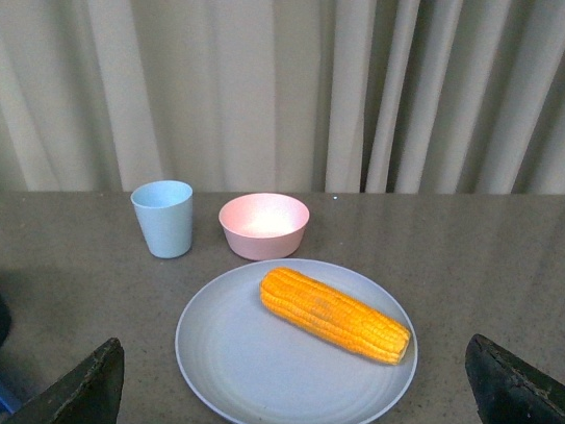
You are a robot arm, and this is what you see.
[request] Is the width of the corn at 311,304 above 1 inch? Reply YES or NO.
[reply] YES
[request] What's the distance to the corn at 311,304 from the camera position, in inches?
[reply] 15.7 inches.
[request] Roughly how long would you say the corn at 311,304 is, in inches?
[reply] That's around 6.1 inches.
